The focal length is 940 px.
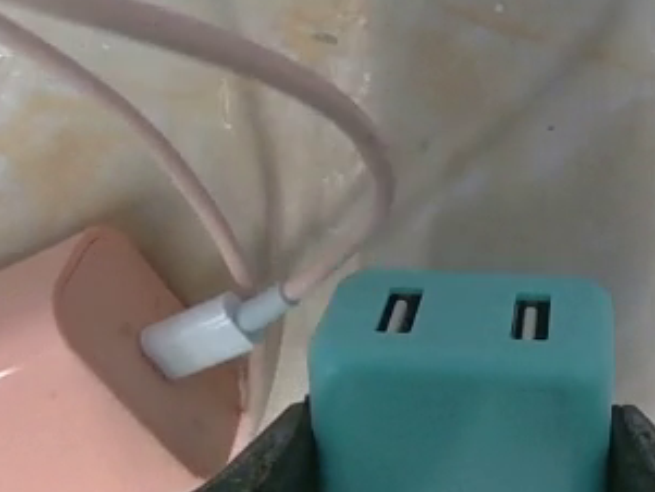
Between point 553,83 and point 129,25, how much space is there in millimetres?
62

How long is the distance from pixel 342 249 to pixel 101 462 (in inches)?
1.96

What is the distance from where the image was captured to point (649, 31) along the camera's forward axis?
0.132 metres

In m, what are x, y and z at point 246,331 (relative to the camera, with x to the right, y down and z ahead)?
(-0.012, 0.013, 0.148)

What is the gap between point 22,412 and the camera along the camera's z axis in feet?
0.484

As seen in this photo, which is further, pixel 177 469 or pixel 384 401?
pixel 177 469

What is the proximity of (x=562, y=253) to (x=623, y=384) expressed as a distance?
2.8 cm

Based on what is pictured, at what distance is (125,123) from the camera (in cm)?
15.7

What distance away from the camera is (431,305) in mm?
127

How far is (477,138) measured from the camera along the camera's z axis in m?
0.144

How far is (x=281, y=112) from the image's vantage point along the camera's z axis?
150mm

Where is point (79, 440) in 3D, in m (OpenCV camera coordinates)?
(-0.037, 0.030, 0.149)

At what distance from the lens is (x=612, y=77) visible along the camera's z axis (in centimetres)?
13.6

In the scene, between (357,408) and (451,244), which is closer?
(357,408)

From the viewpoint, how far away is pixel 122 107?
6.13 inches

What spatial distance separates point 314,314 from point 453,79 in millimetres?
48

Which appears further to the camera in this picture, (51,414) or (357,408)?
(51,414)

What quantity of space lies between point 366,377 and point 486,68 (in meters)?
0.051

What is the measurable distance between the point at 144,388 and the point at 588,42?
83mm

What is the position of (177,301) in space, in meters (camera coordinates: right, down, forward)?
(-0.024, 0.009, 0.164)

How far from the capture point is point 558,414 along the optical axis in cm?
11.5
